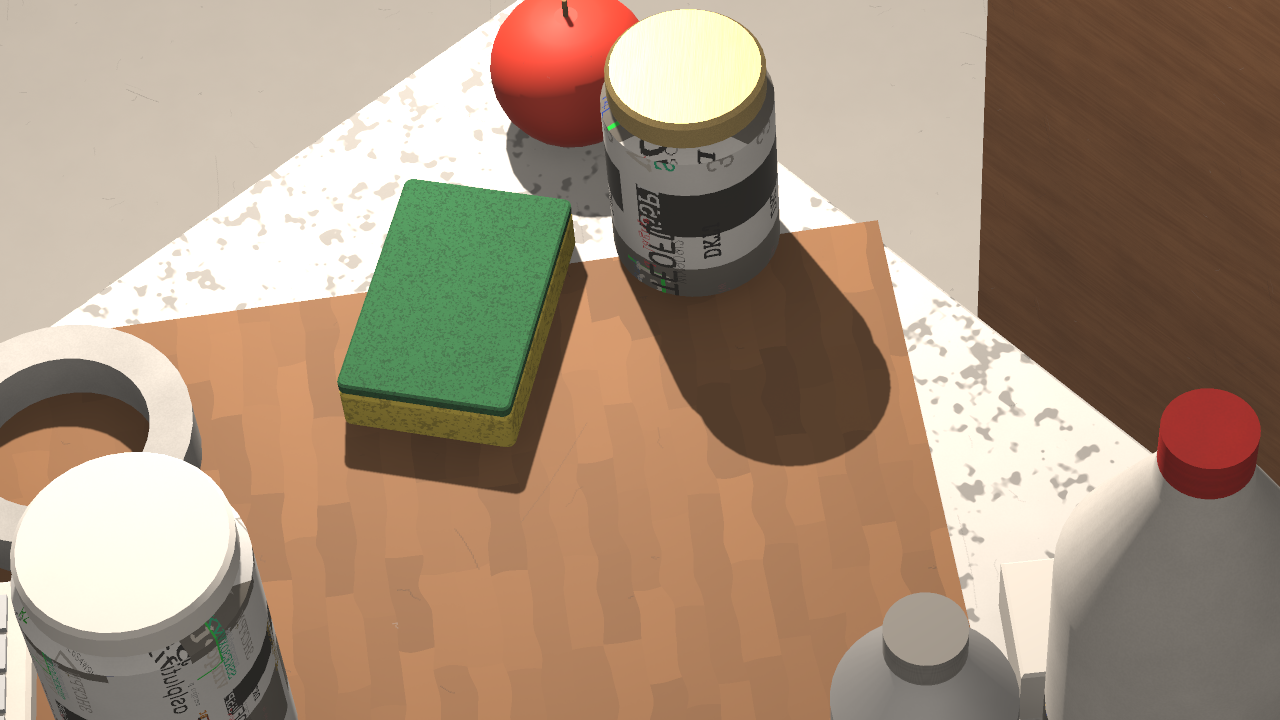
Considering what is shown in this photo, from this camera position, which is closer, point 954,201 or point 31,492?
point 31,492

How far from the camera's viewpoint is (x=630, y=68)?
138.9 centimetres

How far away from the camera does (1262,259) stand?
1847 mm

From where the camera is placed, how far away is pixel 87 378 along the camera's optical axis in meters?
1.440

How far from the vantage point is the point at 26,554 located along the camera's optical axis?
1222 mm

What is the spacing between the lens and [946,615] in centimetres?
117.9

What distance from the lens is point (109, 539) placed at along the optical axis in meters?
1.224

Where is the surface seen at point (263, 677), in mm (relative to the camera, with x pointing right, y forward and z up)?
(-140, 1269, -118)

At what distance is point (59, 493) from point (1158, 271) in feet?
2.853

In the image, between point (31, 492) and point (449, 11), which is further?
point (449, 11)

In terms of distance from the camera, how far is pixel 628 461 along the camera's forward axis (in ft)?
4.626

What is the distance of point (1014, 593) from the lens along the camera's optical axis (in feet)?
4.335

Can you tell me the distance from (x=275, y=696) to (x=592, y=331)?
24.5cm

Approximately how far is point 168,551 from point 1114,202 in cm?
85.0

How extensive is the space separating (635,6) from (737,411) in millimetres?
1173

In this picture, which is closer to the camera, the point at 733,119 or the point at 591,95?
the point at 733,119

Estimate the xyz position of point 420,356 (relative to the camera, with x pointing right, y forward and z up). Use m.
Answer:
(-0.091, 1.413, 0.001)

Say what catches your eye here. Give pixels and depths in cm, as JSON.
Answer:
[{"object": "sponge", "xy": [458, 313], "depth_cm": 142.6}]
